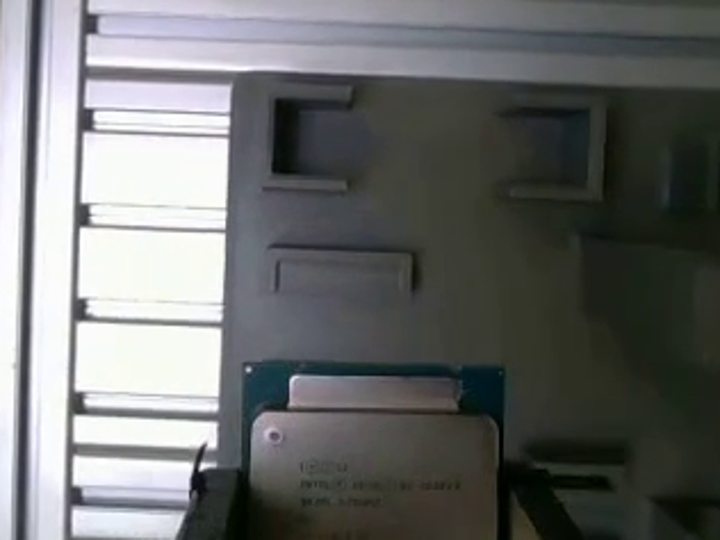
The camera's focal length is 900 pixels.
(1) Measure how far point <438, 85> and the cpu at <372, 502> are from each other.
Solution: around 23.9cm
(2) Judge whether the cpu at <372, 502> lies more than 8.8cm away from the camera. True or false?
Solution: true
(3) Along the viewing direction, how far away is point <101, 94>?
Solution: around 36.3cm
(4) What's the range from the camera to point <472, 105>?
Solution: around 36.6cm
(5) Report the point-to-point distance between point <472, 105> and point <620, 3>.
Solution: around 7.5cm
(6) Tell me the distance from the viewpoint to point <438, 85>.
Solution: around 36.5cm
